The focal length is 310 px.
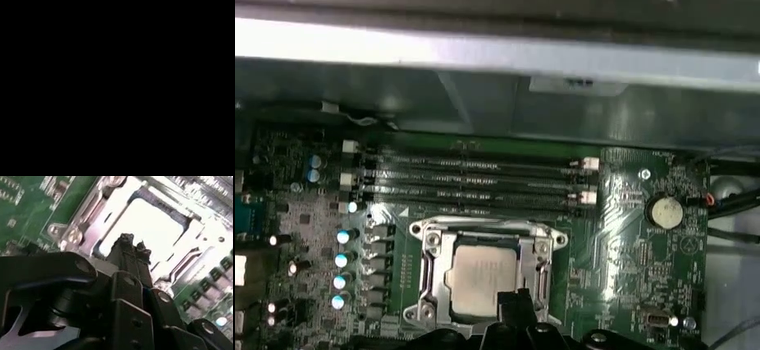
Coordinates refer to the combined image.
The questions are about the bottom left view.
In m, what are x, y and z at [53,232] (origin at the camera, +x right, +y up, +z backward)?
(-0.041, 0.020, -0.204)

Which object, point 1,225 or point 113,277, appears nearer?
point 113,277

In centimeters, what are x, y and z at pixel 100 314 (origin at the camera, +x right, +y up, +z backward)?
(-0.6, -1.8, -10.8)

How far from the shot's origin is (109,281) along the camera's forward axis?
0.393 ft

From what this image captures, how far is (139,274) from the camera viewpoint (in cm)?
13.8

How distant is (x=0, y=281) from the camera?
0.278 ft

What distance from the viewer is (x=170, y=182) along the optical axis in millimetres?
188

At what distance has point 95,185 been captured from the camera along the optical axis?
0.186 m

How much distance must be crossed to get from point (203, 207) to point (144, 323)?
0.124 meters

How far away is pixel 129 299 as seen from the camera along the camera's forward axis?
107 millimetres

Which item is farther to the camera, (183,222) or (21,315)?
(183,222)

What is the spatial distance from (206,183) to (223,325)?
0.116m

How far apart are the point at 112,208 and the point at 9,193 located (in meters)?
0.063

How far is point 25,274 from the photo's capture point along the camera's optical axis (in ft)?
0.305

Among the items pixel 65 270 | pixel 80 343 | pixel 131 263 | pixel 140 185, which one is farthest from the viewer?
pixel 140 185

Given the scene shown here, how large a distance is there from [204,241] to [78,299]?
0.398 ft

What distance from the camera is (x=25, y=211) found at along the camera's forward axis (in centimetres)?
19.7

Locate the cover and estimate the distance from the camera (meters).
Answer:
(88, 210), 0.191 meters
